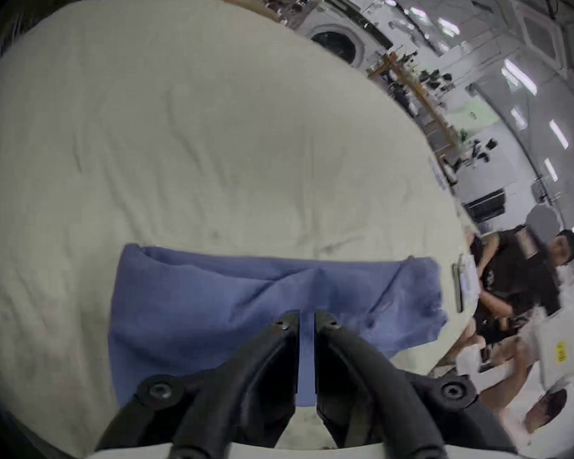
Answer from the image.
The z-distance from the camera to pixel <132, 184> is 7.7 inches.
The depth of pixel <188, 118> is 8.2 inches.
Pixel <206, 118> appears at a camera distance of 8.1 inches.
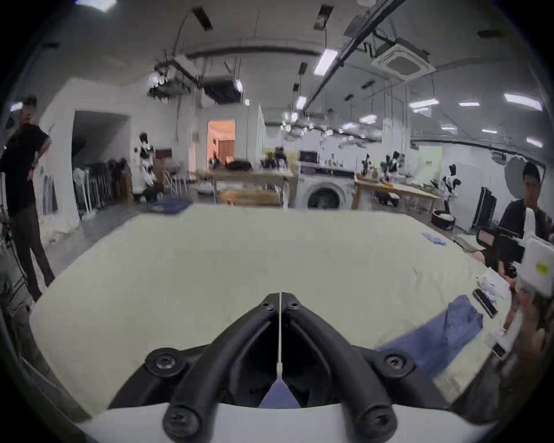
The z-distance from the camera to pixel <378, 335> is 9.6 inches.
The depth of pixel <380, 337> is 9.4 inches.
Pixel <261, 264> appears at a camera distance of 18.4 inches.
